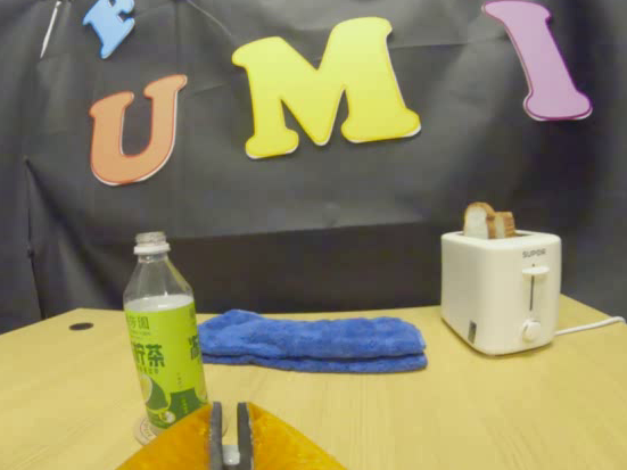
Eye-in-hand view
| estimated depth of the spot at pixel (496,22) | 0.545 m |
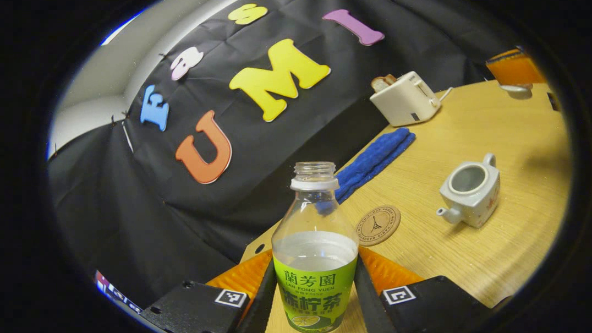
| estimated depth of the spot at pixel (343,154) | 0.644 m |
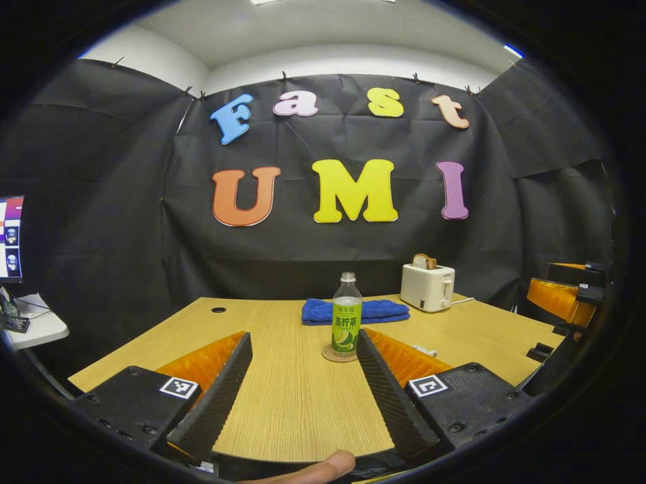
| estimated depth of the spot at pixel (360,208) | 0.821 m |
